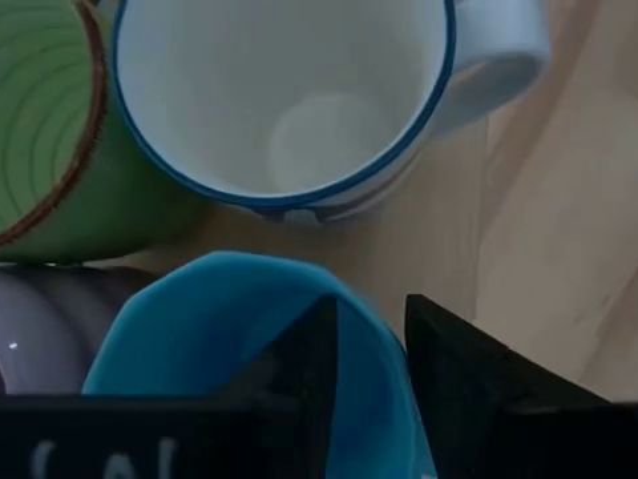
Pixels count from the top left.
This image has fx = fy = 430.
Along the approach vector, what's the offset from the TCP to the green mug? In the gripper's forward direction, the gap from the tips to the green mug measures 0.6 cm.
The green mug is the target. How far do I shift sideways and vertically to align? For the TCP to aim directly at the green mug, the required in-plane correction is 8.3 cm left and 2.8 cm up.
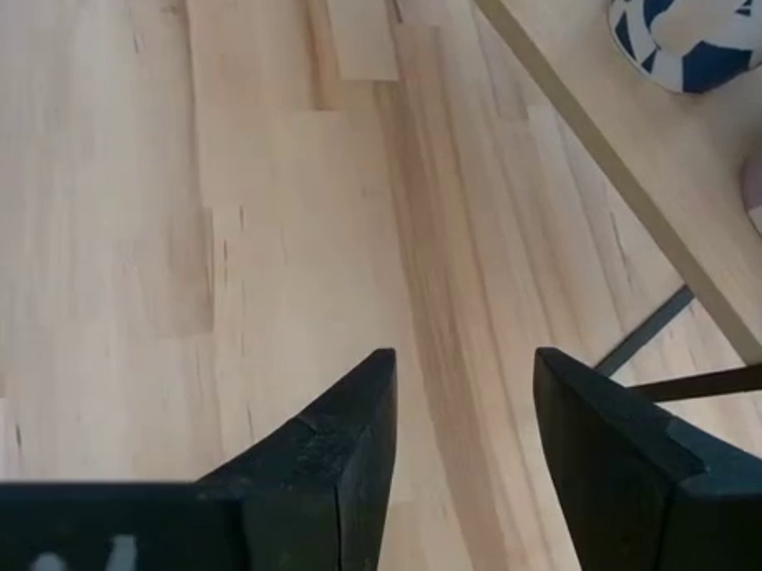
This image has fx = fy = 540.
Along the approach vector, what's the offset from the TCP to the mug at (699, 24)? In the gripper's forward direction, the gap from the tips to the mug at (699, 24) measures 12.3 cm.
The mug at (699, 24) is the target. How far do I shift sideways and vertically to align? For the TCP to aim directly at the mug at (699, 24), the required in-plane correction is 9.2 cm right and 7.4 cm up.
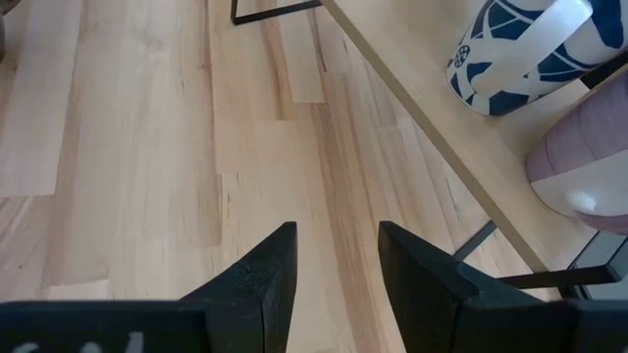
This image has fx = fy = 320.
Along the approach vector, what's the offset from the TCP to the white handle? In the gripper's forward direction, the gap from the tips to the white handle measures 8.8 cm.
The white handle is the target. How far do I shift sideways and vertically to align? For the TCP to aim directly at the white handle, the required in-plane correction is 10.9 cm right and 6.2 cm up.
